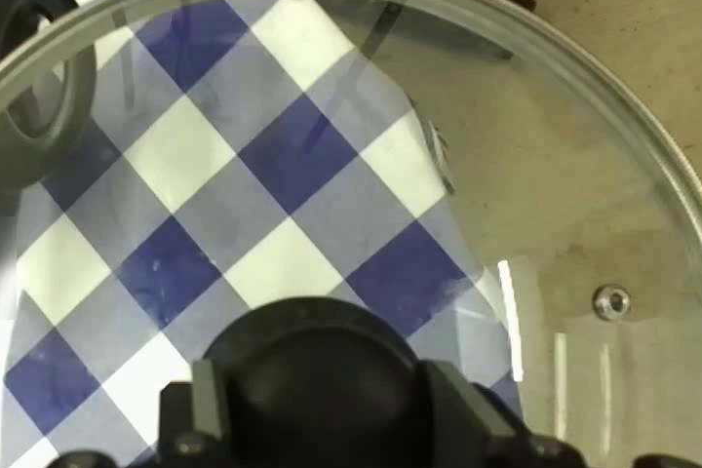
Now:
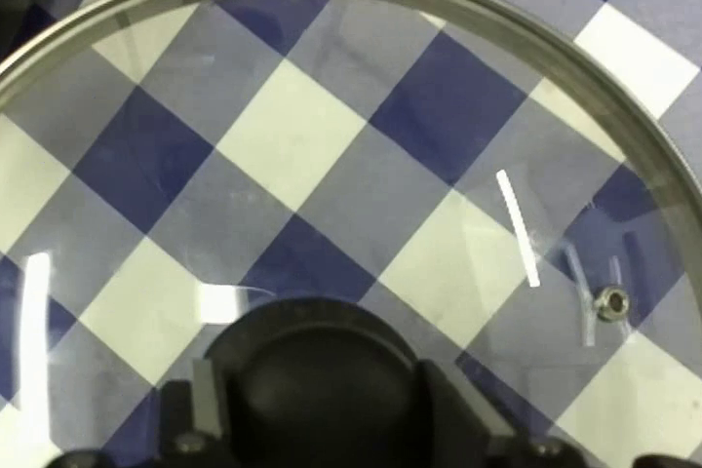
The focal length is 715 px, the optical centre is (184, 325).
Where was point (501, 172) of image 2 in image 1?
hidden
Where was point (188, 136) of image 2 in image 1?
[79, 366]
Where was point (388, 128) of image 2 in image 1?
hidden
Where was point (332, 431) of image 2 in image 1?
moved
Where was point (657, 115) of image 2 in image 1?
hidden
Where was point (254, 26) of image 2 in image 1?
[136, 298]
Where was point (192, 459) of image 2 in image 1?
on the gripper
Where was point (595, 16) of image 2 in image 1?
hidden
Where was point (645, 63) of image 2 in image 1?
hidden
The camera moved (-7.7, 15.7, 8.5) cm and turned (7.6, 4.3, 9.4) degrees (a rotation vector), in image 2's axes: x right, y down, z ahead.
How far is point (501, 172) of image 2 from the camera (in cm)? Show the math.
Same point in image 1: hidden, so can't triangulate
Depth ≈ 27.3 cm
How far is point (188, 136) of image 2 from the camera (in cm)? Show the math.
Same point in image 1: (79, 366)
Lens distortion: small
With the camera's turn undone = (79, 366) rotated by (-7.6, -4.3, -9.4) degrees = (38, 485)
Shift in y = 485 - 136 = 349 px
Pixels from centre = 485 - 325 = 160 px
Depth = (focal length * move down - pixels from centre * move ahead) / shift = (715 * 15.7 - 160 * 8.5) / 349 = (11225.5 - 1360) / 349 = 9865.5 / 349 = 28.3 cm
